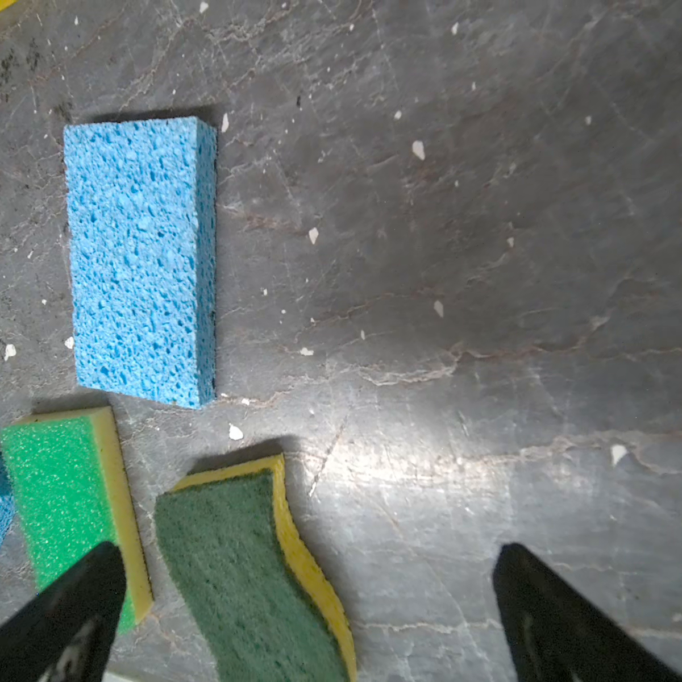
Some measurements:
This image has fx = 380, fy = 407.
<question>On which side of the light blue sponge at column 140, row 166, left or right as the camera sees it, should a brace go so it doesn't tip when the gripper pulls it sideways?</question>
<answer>right</answer>
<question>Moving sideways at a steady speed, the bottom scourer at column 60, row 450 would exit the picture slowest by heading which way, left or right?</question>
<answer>right</answer>
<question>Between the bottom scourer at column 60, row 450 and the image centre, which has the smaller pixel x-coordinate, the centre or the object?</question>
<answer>the object</answer>
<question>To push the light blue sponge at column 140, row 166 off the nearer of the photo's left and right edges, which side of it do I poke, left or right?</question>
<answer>right</answer>
